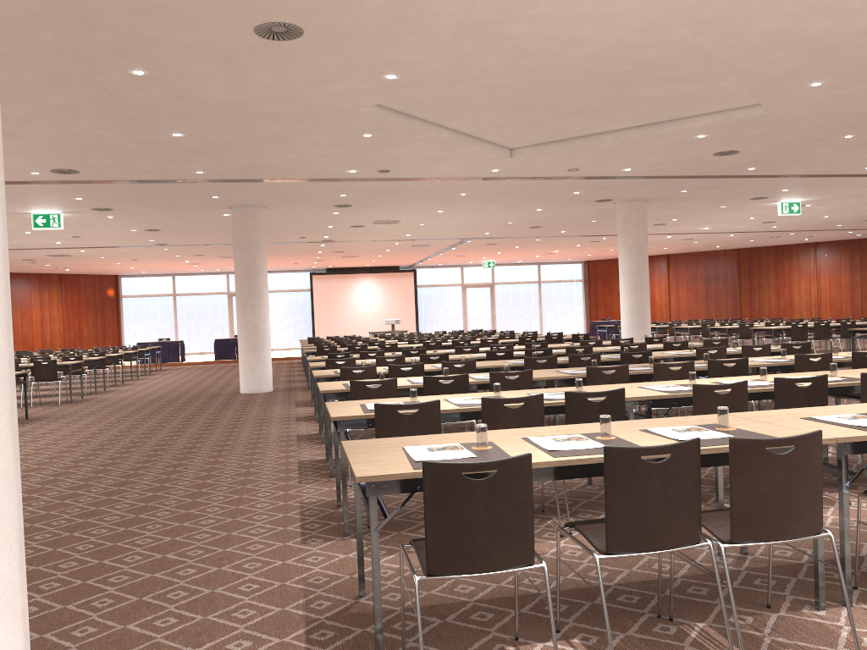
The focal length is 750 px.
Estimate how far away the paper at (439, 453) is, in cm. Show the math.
Edges: (407, 454), (469, 450)
Real span ≈ 29.7 cm
Span in the image = √((469 - 407)² + (454 - 450)²) = 62 px
Distance = focal length · real span / span in the image = 750 · 29.7 / 62 = 359.3 cm
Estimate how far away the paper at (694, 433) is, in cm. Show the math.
Edges: (645, 430), (732, 435)
Real span ≈ 44.8 cm
Span in the image = √((732 - 645)² + (435 - 430)²) = 87 px
Distance = focal length · real span / span in the image = 750 · 44.8 / 87 = 386.2 cm
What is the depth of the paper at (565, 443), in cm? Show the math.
Edges: (527, 438), (603, 445)
Real span ≈ 37.9 cm
Span in the image = √((603 - 527)² + (445 - 438)²) = 76 px
Distance = focal length · real span / span in the image = 750 · 37.9 / 76 = 374.0 cm
